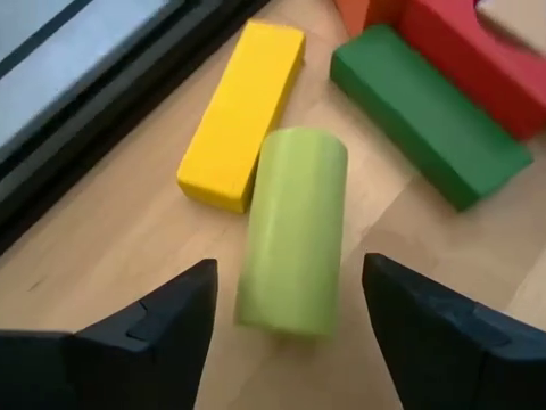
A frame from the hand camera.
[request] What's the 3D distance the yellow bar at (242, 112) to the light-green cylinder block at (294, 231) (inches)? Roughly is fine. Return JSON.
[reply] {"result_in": 2}
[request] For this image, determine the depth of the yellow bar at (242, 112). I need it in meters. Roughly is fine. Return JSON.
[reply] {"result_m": 0.13}
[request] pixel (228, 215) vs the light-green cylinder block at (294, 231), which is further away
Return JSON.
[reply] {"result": "pixel (228, 215)"}
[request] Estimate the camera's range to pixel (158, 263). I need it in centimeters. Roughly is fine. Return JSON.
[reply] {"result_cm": 13}
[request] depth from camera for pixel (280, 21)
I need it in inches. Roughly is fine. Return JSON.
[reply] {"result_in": 7}
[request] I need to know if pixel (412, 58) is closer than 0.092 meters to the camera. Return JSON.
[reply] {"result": false}
